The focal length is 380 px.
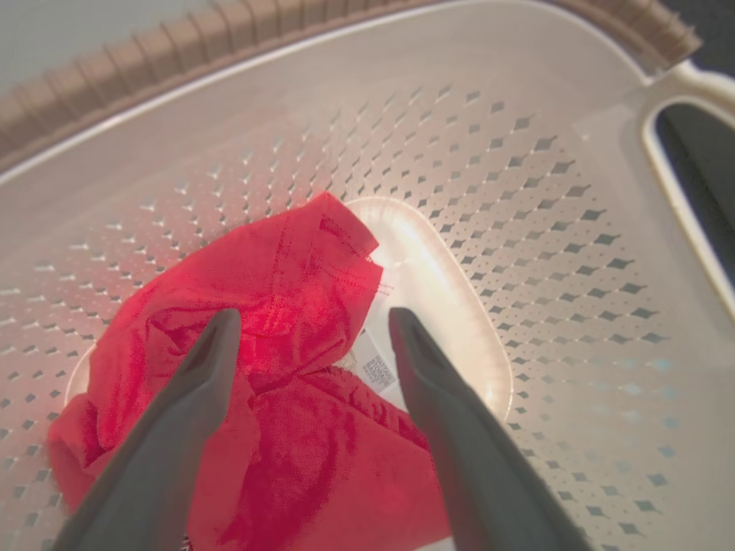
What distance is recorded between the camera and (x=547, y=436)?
20.0 cm

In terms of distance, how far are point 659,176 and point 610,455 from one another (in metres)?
0.12

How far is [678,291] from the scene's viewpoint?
154 millimetres

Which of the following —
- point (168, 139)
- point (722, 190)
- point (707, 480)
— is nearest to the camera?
point (168, 139)

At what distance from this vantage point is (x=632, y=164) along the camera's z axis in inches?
5.77

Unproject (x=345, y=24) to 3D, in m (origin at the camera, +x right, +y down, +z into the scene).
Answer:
(-0.007, -0.085, 0.127)

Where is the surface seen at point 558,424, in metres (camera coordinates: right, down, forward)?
(0.098, 0.077, 0.199)

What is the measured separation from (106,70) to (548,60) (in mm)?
142

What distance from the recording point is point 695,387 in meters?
0.15

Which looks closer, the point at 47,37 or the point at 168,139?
the point at 168,139

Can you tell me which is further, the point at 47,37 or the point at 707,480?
the point at 47,37

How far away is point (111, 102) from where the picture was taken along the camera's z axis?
0.10 meters

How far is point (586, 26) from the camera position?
0.407 ft

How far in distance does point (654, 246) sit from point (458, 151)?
0.09 m

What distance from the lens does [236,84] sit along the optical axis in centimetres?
12.2

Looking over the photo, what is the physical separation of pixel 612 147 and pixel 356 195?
123 mm

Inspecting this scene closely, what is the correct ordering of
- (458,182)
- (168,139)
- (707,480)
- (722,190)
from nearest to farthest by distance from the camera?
(168,139), (707,480), (458,182), (722,190)

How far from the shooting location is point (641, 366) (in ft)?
0.56

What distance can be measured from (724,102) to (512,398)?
0.555ft

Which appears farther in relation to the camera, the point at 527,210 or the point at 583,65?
the point at 527,210

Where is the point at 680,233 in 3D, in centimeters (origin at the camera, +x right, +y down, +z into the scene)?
(11.3, -1.5, 14.5)

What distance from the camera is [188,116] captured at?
12.1 cm

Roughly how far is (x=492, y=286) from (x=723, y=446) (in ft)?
0.38
